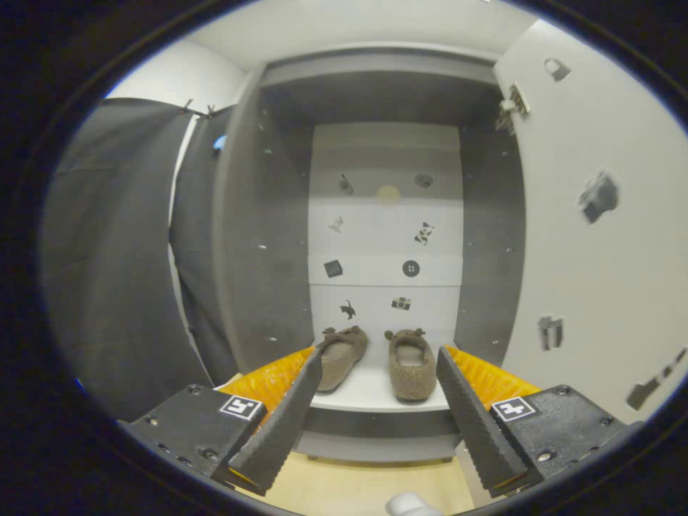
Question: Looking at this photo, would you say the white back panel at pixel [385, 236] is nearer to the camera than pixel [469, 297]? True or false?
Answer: False.

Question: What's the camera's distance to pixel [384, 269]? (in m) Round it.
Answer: 0.49

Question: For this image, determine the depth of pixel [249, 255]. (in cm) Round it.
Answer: 29

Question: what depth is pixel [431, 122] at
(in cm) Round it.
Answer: 45

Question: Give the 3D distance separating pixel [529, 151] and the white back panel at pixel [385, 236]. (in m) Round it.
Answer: 0.34

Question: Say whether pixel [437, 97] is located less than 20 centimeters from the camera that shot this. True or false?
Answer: False.

